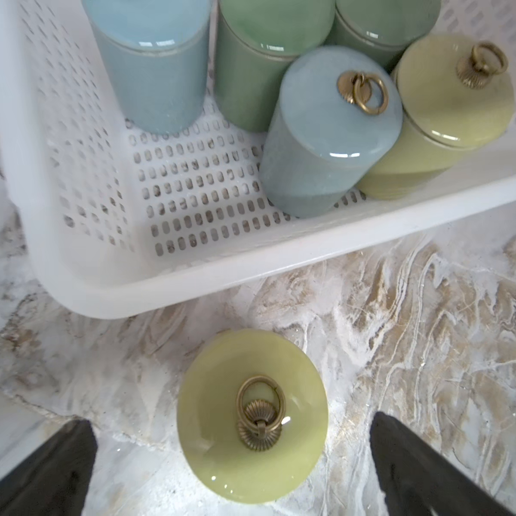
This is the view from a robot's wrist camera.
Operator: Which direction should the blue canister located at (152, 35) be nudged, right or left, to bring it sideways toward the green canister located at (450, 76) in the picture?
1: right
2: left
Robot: 1
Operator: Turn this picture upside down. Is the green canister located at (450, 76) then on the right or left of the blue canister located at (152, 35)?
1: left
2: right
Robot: 1
